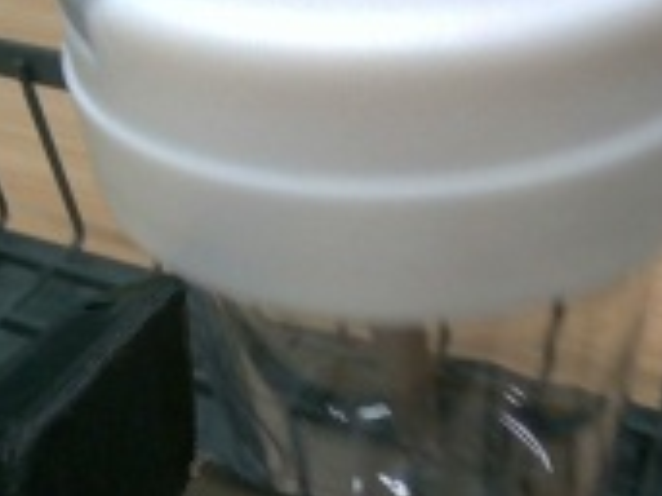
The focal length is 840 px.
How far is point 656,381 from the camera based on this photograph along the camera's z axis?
0.790ft

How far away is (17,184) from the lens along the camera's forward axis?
355 mm

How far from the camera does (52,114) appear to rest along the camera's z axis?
39.9cm

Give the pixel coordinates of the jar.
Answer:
[416, 153]

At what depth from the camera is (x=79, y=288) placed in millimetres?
247

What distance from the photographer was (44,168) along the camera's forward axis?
362mm

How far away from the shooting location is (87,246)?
32.0 cm

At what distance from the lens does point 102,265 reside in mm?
252
